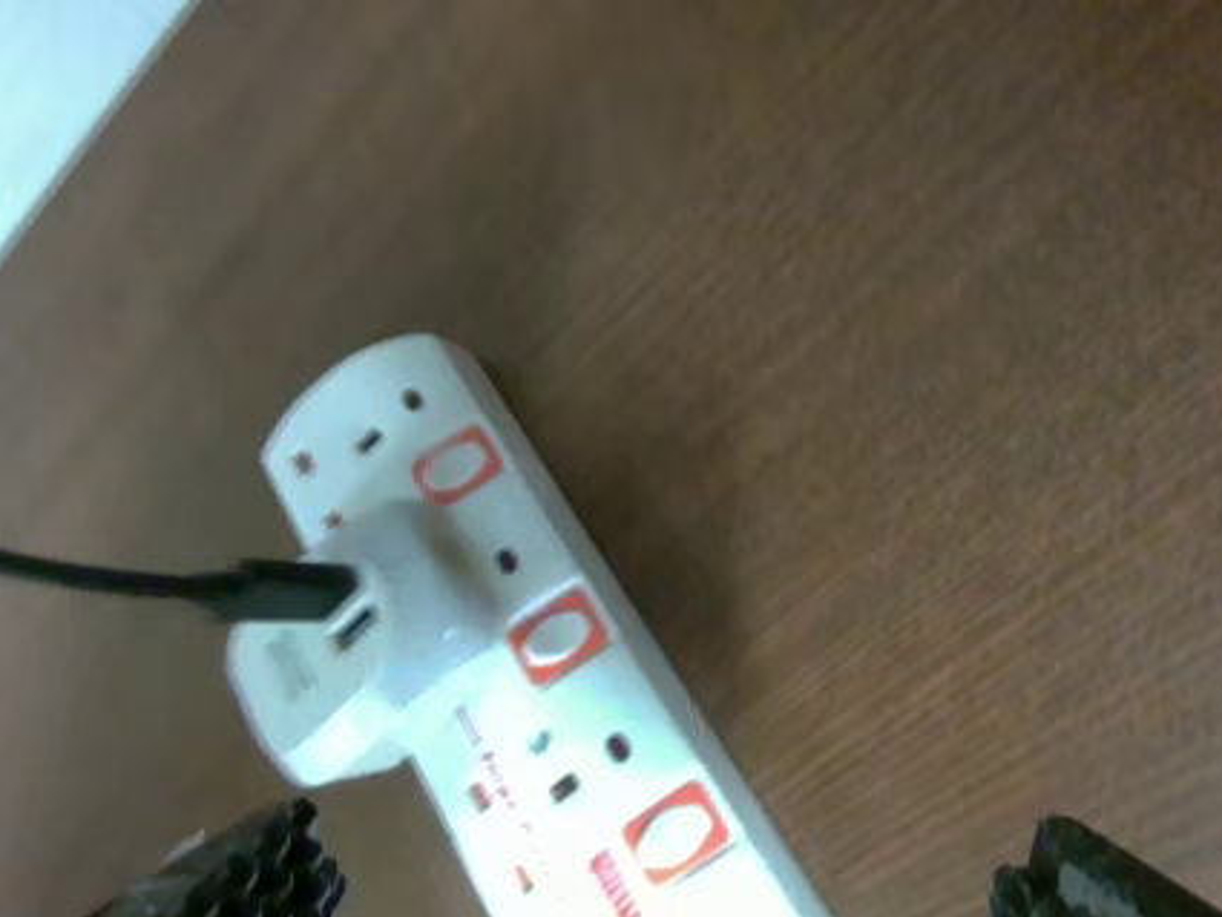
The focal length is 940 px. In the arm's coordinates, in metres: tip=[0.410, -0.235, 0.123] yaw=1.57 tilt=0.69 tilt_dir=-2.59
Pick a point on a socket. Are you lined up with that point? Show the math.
Socket: at (544, 754)
Where the gripper would land if it went straight down: (909, 740)
Gap right in the image ~ -0.083 m
Gap up in the image ~ -0.005 m
Image right, in the arm's axes = (cos(yaw), sin(yaw)) = (cos(1.57), sin(1.57)) = (0.001, 1.000)
Image up, in the arm's axes = (-sin(yaw), cos(yaw)) = (-1.000, 0.001)
Move = gap right * image right + gap up * image up = -0.083 * (0.001, 1.000) + (-0.005) * (-1.000, 0.001) = (0.005, -0.083) m
Target = tip + move = (0.410, -0.235) + (0.005, -0.083) = (0.415, -0.318) m
Distance to move = sqrt(0.005**2 + (-0.083)**2) = 0.083 m
Lined up (within 0.02 m)? 0.083 >= 0.02, so no
